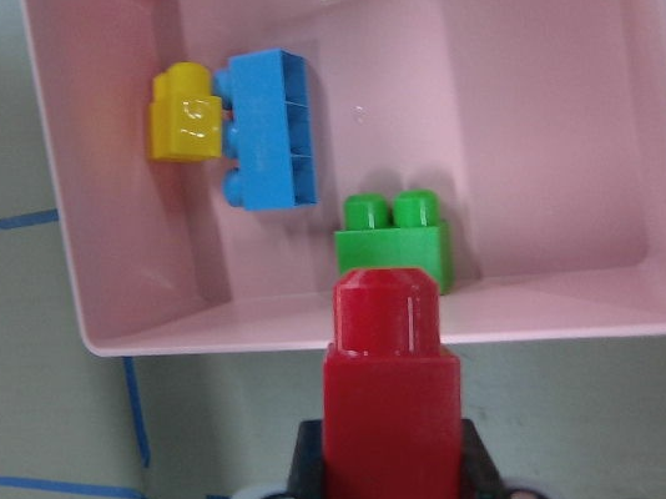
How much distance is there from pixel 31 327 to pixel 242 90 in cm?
31.4

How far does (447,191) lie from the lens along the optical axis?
1.146ft

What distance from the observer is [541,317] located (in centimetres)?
25.6

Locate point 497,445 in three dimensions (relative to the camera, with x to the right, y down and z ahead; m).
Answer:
(0.102, 0.122, 0.359)

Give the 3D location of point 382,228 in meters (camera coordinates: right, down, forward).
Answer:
(0.029, -0.012, 0.336)

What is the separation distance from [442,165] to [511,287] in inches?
3.30

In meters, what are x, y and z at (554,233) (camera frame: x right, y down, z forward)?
(0.126, -0.009, 0.328)

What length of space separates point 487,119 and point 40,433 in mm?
473

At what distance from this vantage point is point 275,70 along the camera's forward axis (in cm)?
34.8

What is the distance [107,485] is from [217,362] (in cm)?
17.2

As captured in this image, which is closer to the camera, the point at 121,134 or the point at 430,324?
the point at 430,324

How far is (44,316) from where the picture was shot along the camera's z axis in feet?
1.675

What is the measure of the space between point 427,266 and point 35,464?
434 mm

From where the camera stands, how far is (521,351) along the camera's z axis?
1.135ft

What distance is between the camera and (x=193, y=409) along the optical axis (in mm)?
455

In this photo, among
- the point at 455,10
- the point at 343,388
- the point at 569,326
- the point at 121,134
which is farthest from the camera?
the point at 121,134

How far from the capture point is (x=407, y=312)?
5.55 inches

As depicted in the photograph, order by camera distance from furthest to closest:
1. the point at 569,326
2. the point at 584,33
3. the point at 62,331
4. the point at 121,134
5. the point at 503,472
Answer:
the point at 62,331, the point at 121,134, the point at 503,472, the point at 584,33, the point at 569,326

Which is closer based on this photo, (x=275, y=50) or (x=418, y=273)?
(x=418, y=273)

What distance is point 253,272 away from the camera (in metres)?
0.412

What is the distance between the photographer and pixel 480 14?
32.9cm

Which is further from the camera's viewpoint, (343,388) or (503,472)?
(503,472)

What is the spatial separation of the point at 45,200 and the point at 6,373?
0.571ft
